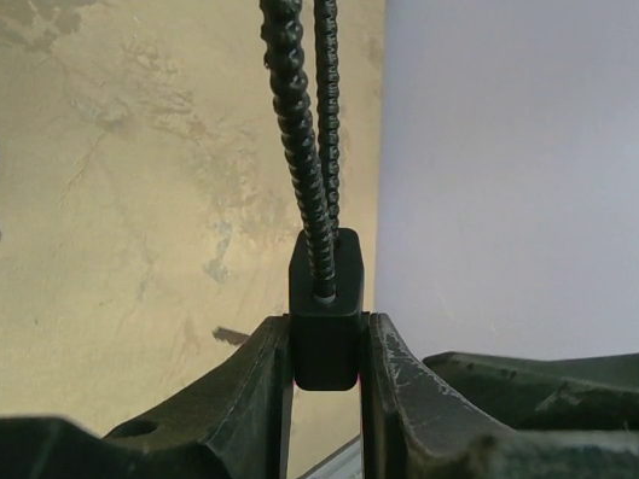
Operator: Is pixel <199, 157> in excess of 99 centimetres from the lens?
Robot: Nope
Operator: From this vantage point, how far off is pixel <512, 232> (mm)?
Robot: 715 millimetres
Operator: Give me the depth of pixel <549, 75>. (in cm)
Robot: 69.8 centimetres
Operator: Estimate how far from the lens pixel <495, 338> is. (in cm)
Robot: 72.2 centimetres
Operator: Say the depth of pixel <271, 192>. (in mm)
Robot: 540 millimetres
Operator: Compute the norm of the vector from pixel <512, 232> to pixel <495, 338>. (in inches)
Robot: 6.0 inches
